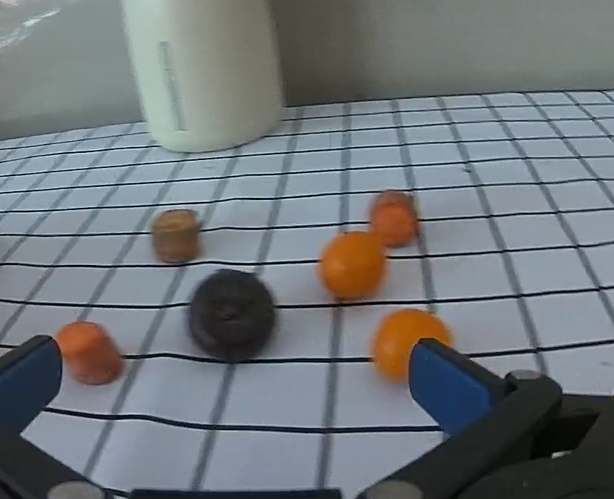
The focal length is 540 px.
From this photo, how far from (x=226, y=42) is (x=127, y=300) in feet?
0.784

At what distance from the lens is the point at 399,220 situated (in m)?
0.298

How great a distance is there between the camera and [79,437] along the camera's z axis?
0.210 m

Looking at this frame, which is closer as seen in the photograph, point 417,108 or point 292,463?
point 292,463

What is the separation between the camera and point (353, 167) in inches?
16.07

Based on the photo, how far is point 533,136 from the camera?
42.1 cm

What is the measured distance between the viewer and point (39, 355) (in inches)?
4.31

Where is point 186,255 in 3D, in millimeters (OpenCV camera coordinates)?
(-72, 4, 318)

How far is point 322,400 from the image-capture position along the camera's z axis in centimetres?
22.2

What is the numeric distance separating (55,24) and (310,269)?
0.463 metres

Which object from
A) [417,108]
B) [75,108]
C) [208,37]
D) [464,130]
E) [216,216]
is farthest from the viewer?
[75,108]

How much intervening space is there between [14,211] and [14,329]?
171 mm

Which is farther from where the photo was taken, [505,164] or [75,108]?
[75,108]

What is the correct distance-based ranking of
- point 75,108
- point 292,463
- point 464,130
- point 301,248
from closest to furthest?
1. point 292,463
2. point 301,248
3. point 464,130
4. point 75,108

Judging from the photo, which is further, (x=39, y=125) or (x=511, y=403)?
(x=39, y=125)

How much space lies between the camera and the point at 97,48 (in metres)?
0.553

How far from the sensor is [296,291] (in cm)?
28.7

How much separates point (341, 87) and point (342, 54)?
1.40 inches

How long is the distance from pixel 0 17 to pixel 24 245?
0.370m

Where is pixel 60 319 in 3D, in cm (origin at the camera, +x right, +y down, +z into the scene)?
(-13.8, 4.1, 28.2)

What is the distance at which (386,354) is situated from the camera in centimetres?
21.7

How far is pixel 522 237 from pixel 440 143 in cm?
14.9

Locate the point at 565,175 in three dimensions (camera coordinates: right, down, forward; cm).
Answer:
(19.0, -5.1, 36.2)
